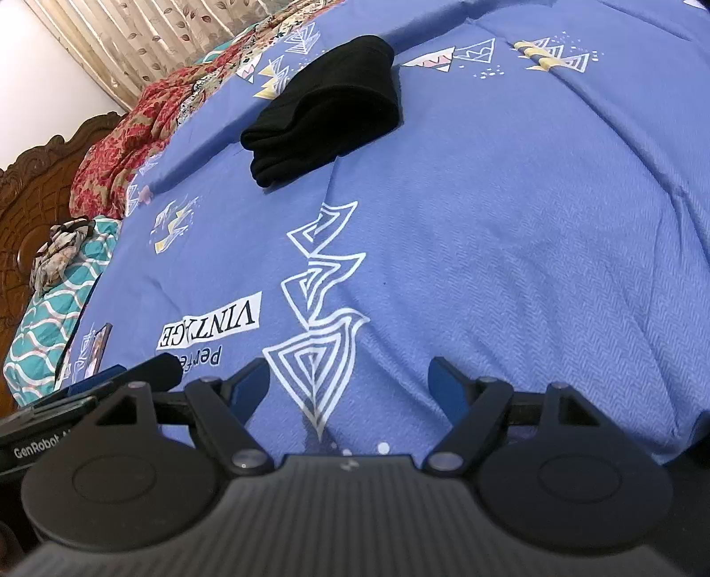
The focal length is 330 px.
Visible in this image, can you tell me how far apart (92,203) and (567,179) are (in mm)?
1208

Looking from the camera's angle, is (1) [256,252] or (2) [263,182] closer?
(1) [256,252]

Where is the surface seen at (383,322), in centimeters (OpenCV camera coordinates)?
(2.1, 2.0, 19.9)

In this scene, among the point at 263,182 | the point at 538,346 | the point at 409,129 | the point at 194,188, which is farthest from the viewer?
the point at 194,188

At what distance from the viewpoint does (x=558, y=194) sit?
17.4cm

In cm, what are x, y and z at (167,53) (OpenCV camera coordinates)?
(-83.6, -109.7, 107.1)

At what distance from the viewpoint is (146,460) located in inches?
1.95

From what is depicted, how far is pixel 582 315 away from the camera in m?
0.133

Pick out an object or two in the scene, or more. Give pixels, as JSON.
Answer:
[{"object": "carved wooden headboard", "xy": [27, 213]}]

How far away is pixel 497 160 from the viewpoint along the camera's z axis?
8.63 inches

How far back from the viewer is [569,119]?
19.8cm

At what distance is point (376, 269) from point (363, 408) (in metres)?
0.098

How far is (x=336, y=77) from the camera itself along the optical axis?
30.2cm

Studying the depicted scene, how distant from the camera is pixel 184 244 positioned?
0.445 m

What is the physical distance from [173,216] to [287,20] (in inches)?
25.16

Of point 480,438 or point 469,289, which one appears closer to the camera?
point 480,438

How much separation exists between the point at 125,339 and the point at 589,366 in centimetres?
53.0

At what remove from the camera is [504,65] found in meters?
0.293
